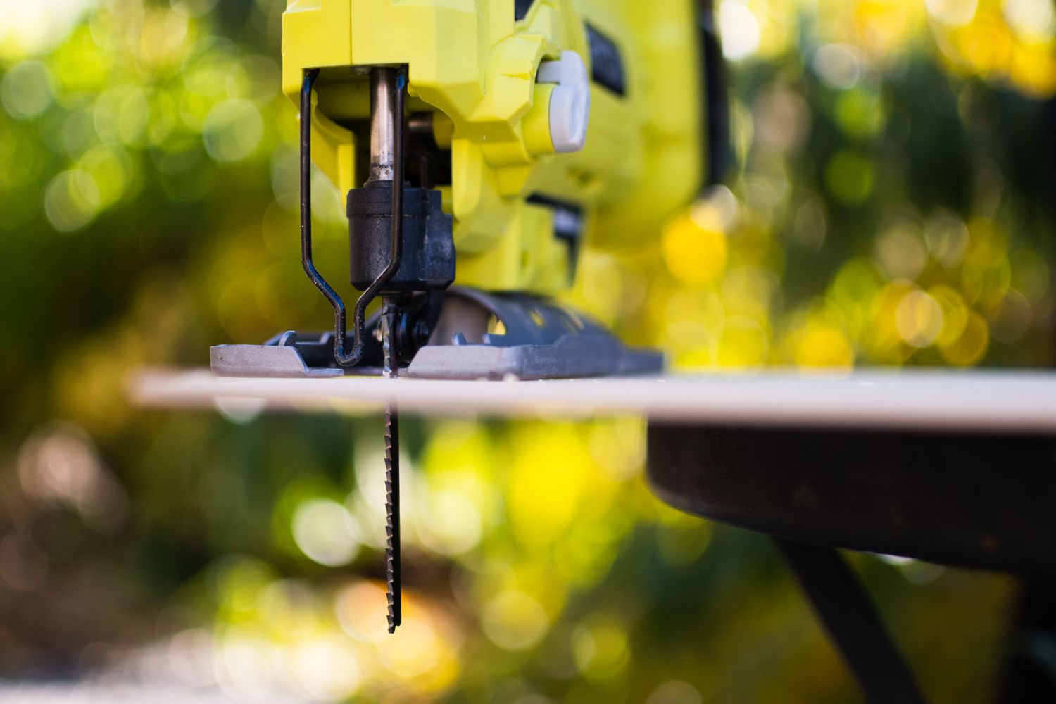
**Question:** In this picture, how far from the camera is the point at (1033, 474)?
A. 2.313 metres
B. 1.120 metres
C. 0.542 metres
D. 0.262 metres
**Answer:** D

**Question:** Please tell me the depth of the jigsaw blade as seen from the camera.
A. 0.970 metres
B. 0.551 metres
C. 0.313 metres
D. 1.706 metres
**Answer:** C

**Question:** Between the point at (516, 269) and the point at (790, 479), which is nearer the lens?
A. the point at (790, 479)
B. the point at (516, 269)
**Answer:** A

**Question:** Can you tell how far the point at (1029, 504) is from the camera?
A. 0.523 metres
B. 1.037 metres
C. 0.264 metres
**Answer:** C

